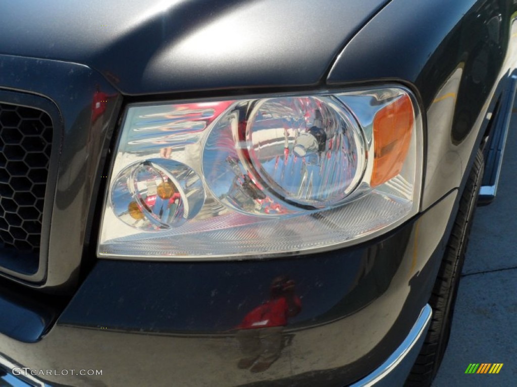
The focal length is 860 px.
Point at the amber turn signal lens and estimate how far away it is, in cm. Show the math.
Pixel: (392, 139)
Opposite edges: (380, 184), (402, 95)
Apparent size = sqrt((402 - 380)^2 + (184 - 95)^2) = 92 px
Actual size ≈ 13.2 cm
Distance from the camera = focal length * actual size / apparent size = 860 * 13.2 / 92 = 123.4 cm
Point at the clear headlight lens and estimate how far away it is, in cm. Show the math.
Pixel: (263, 175)
Opposite edges: (106, 200), (421, 151)
Apparent size = sqrt((421 - 106)^2 + (200 - 151)^2) = 319 px
Actual size ≈ 46.9 cm
Distance from the camera = focal length * actual size / apparent size = 860 * 46.9 / 319 = 126.4 cm
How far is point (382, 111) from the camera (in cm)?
124.6
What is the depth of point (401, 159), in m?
1.268
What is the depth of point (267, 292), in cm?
121.7
